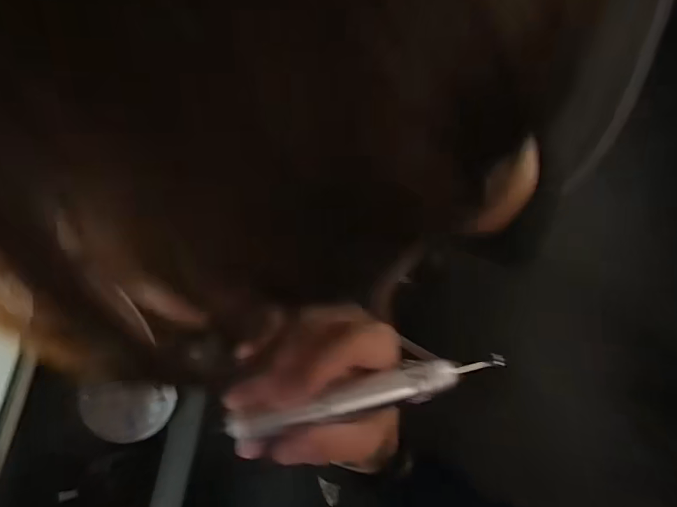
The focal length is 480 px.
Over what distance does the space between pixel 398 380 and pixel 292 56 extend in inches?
7.94

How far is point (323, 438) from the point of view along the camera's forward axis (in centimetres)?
20.3

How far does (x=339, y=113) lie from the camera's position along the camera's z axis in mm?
316

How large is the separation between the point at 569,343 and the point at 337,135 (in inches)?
46.88

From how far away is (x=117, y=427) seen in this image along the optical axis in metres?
0.407

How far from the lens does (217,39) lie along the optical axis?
11.11 inches

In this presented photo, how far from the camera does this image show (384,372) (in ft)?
0.753

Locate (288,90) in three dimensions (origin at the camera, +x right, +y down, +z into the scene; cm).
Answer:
(-3.1, -10.0, 30.3)

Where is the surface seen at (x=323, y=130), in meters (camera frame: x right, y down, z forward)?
(-0.010, -0.078, 0.315)

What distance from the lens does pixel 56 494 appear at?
14.94 inches

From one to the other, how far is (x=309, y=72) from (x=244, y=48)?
0.041 m

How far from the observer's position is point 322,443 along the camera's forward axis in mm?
203

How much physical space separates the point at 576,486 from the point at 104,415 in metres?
1.037

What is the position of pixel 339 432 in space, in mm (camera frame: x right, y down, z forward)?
(0, 81, 211)

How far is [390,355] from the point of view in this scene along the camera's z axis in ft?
0.774

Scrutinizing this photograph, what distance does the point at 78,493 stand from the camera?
1.264 ft
